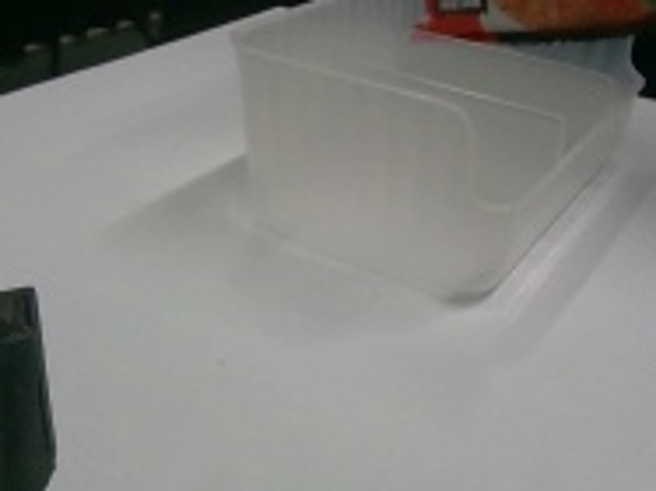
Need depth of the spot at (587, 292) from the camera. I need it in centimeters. 34.6
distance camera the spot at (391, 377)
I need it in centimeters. 29.1
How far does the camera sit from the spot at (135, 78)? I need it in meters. 0.552
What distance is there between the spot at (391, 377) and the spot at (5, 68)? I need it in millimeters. 2462
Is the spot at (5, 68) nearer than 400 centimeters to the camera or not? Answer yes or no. Yes.
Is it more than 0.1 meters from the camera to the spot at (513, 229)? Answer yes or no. Yes.
